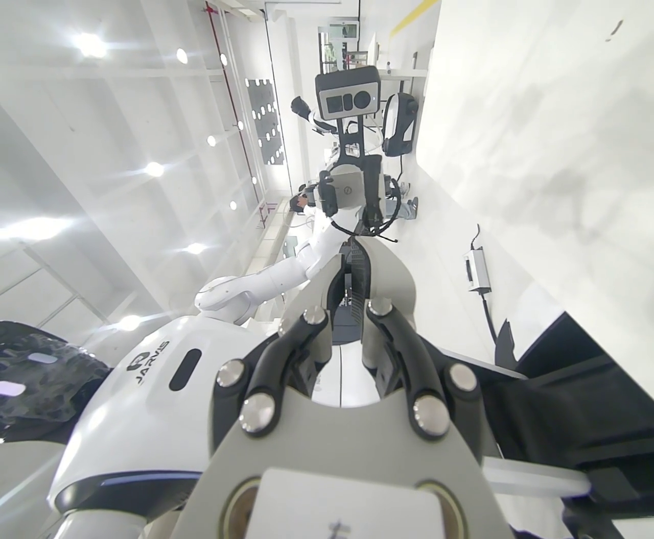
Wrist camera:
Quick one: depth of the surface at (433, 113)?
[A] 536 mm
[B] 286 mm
A
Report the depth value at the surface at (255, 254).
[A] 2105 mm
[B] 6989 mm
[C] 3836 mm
B
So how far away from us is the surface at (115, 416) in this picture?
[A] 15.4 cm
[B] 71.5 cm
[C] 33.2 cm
C
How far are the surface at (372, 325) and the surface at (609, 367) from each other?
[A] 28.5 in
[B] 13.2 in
A
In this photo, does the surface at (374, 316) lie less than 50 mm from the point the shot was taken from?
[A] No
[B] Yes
A
